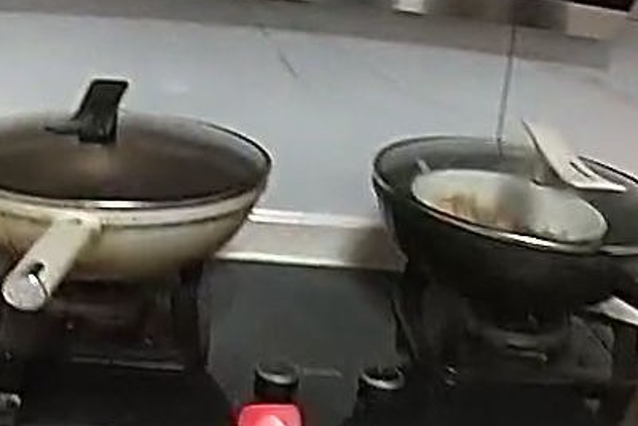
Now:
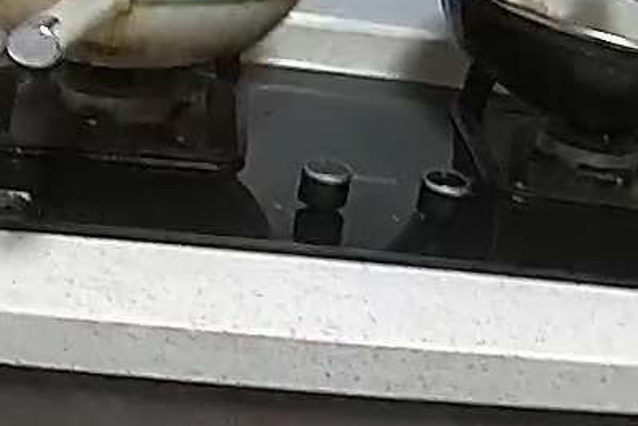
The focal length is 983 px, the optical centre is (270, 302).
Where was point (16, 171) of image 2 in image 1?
[6, 374]
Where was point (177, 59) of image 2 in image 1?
[144, 272]
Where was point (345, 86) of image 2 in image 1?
[295, 276]
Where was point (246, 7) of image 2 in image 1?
[204, 226]
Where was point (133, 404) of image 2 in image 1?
out of view
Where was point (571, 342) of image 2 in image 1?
out of view
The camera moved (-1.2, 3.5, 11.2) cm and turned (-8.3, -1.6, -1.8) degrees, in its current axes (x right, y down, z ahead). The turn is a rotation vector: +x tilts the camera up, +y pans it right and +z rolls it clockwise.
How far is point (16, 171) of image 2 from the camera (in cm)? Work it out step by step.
Same point in image 1: (6, 374)
Lens distortion: too large to triangulate
Estimated depth ≈ 75.1 cm
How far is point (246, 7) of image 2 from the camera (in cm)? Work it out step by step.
Same point in image 1: (204, 226)
Lens distortion: too large to triangulate
Estimated depth ≈ 74.2 cm
